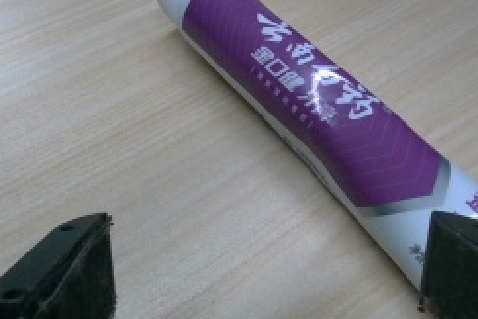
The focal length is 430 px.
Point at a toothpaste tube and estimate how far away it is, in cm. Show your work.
Pixel: (394, 181)
Opposite edges: (349, 209), (412, 131)
Apparent span = √((412 - 349)² + (209 - 131)²) = 100 px
Real span ≈ 3.1 cm
Depth = focal length × real span / apparent span = 430 × 3.1 / 100 = 13.3 cm
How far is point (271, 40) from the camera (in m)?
0.145
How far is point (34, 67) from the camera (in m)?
0.177
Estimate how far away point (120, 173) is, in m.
0.152
